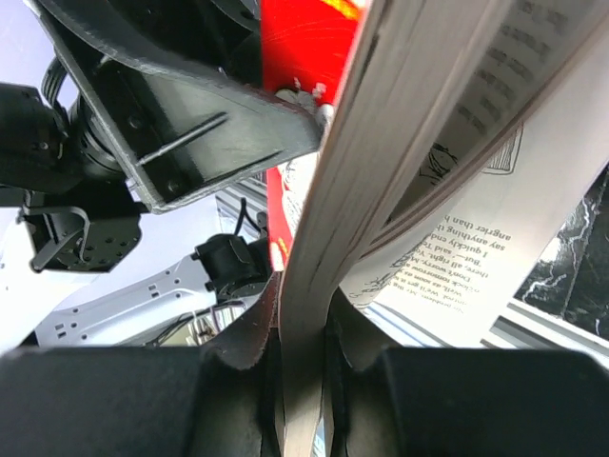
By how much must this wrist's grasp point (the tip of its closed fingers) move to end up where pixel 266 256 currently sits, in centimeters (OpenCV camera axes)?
(-5.8, 1.5, 38.9)

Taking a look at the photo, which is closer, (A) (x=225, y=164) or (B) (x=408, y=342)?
(A) (x=225, y=164)

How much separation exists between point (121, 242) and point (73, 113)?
0.334 ft

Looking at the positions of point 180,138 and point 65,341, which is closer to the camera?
point 180,138

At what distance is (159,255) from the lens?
78.4cm

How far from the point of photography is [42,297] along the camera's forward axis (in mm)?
294

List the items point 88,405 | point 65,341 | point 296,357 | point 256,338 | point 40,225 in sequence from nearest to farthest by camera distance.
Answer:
point 88,405, point 256,338, point 296,357, point 40,225, point 65,341

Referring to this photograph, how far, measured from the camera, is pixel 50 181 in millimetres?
218

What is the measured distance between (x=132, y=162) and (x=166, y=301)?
331 mm

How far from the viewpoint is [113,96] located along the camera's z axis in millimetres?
157

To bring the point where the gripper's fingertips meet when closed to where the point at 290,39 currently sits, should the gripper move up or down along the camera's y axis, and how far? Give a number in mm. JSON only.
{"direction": "up", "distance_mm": 84}

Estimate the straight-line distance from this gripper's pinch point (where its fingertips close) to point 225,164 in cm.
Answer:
5.8

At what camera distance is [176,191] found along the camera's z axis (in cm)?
16.6

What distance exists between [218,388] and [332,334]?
0.155 feet

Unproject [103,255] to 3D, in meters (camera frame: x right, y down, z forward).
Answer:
(-0.154, 0.017, 0.278)

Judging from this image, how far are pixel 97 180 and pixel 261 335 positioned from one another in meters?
0.216

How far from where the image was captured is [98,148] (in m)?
0.207

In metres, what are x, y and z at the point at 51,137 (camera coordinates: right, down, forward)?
(-0.140, -0.052, 0.202)

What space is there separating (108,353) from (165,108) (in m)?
0.145

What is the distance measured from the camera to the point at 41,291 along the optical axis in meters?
0.286

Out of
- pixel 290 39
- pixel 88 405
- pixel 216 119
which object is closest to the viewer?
pixel 88 405

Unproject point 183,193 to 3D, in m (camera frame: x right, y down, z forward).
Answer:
(-0.056, -0.017, 0.166)

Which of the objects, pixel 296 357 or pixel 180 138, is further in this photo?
pixel 180 138

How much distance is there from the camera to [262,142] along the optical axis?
142 millimetres

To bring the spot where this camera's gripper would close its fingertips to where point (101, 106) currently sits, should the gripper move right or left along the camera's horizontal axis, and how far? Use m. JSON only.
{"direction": "left", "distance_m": 0.085}

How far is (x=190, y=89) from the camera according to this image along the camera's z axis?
147 millimetres

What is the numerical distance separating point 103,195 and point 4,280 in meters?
0.110
